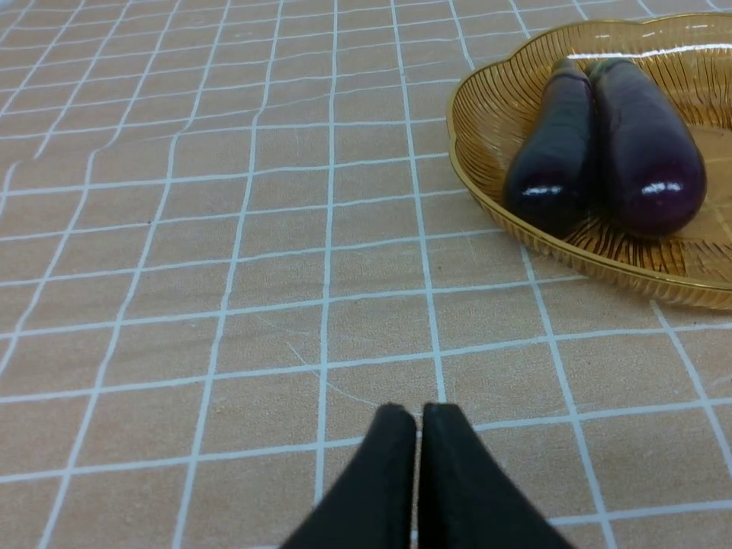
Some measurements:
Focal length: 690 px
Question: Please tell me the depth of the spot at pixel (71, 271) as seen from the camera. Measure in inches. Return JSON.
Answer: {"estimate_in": 14.1}

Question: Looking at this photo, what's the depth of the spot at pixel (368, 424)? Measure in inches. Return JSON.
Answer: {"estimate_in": 10.3}

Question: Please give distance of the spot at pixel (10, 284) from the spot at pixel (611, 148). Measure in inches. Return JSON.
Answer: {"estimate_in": 11.9}

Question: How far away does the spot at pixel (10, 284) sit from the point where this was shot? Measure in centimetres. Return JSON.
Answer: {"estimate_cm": 35.5}

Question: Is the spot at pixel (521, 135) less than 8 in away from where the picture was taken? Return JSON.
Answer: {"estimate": false}

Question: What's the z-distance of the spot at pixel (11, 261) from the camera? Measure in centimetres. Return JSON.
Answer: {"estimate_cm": 37.0}

